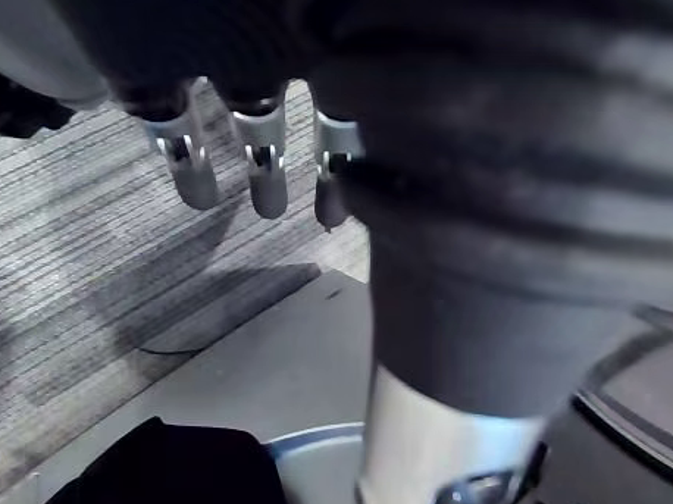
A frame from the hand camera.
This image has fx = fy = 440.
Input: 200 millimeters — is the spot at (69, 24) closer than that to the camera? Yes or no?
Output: Yes.
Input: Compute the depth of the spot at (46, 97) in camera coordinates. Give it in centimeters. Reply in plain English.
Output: The spot at (46, 97) sits 14.5 centimeters from the camera.
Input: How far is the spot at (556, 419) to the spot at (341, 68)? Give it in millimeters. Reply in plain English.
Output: From the spot at (556, 419) to the spot at (341, 68) it is 184 millimeters.
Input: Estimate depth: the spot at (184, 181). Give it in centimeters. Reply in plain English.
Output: Measured from the camera, the spot at (184, 181) is 18.0 centimeters away.
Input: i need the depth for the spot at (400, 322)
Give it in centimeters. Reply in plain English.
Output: From where the picture was taken, the spot at (400, 322) is about 7.5 centimeters away.
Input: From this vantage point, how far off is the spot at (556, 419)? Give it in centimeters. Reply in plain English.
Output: From the lens, the spot at (556, 419) is about 19.0 centimeters away.
